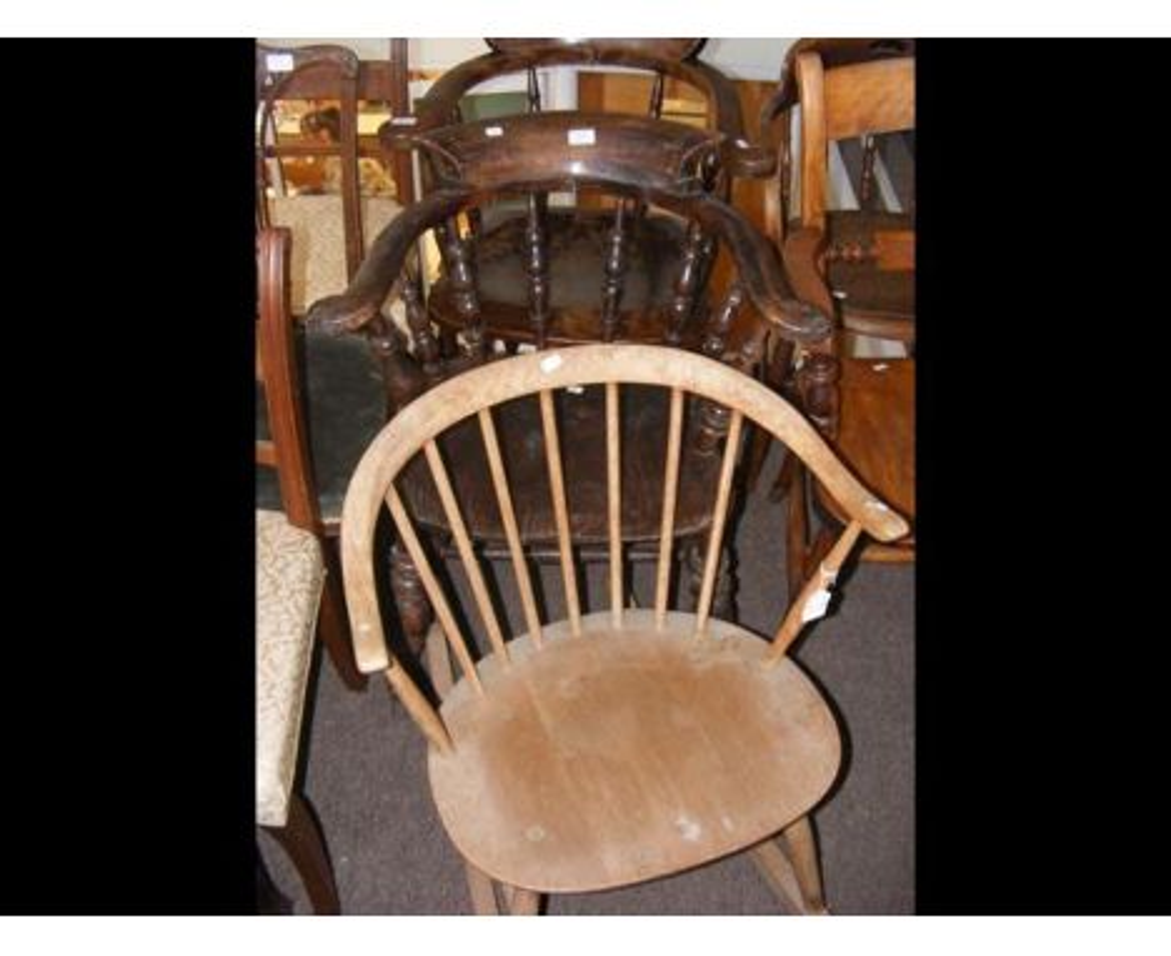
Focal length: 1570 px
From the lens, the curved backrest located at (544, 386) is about 170 centimetres away.
